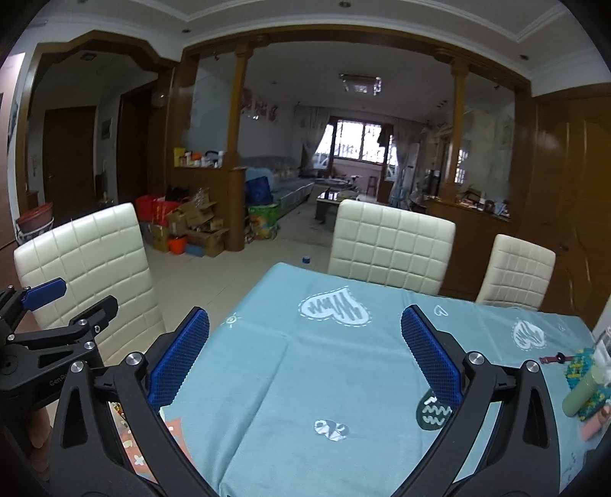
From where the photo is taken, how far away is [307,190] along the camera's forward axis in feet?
14.953

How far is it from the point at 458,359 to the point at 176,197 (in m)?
2.598

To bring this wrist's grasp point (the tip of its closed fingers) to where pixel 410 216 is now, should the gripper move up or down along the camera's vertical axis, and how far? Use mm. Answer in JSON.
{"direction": "up", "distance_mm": 128}

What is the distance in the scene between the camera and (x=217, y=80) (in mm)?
2281

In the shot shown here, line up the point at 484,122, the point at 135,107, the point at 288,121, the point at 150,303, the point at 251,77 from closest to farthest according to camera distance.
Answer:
the point at 150,303 → the point at 484,122 → the point at 135,107 → the point at 251,77 → the point at 288,121

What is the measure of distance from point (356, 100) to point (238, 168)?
3709 millimetres

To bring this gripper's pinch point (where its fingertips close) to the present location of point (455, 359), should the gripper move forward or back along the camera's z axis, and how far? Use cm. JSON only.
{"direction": "back", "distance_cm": 5.9}

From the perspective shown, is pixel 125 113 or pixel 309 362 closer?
pixel 309 362

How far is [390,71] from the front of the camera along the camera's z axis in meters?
2.574

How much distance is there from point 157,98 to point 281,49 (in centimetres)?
174.6

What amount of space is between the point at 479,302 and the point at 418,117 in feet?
17.041

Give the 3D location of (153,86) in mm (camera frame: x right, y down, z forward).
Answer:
(-1861, -1947, 1944)

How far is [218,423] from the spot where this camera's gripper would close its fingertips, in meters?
0.275

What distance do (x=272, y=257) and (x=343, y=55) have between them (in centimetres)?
281.4

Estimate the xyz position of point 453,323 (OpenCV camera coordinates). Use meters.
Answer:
(0.381, 0.200, 0.495)

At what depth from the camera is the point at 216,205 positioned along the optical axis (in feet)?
7.495

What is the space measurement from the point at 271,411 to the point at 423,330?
0.981 ft

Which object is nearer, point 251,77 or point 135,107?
point 135,107

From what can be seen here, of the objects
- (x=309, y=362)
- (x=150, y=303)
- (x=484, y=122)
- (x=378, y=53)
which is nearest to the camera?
(x=309, y=362)

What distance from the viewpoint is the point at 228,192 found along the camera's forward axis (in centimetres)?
220.6

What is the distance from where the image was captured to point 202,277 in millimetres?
1913

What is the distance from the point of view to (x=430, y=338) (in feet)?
0.281

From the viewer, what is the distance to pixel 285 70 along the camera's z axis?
317.9cm

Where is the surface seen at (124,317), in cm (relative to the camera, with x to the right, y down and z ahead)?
(-51.2, 20.4, 50.1)

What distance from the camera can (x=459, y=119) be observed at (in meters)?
1.481

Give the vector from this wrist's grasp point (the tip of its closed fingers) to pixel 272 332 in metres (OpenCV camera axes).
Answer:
(-0.066, 0.136, 0.316)

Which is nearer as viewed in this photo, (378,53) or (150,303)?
(150,303)
